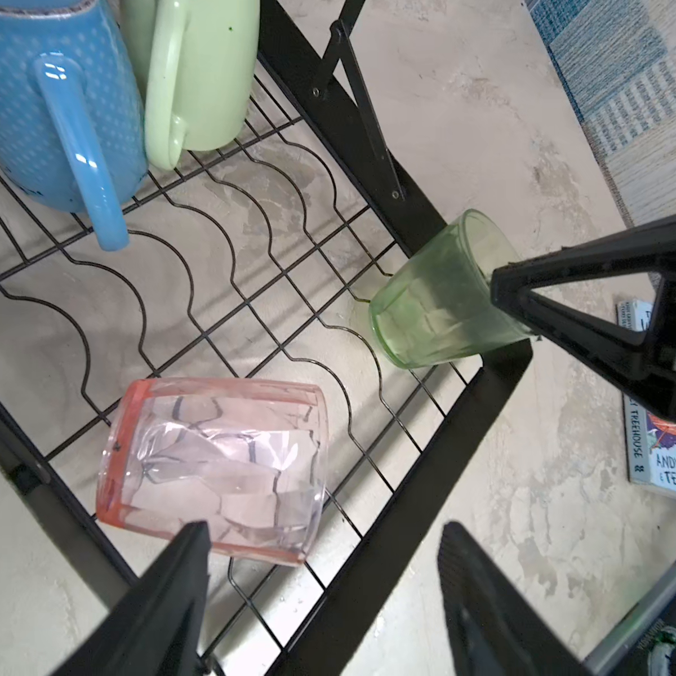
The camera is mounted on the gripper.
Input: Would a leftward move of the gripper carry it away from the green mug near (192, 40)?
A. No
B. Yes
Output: A
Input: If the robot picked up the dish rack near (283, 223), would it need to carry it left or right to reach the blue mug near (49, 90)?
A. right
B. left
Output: B
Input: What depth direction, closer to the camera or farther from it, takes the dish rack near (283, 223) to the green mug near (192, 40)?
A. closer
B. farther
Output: A
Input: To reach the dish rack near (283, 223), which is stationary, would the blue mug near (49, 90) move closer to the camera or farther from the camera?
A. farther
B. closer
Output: A
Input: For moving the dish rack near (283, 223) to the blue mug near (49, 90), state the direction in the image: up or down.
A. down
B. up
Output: B
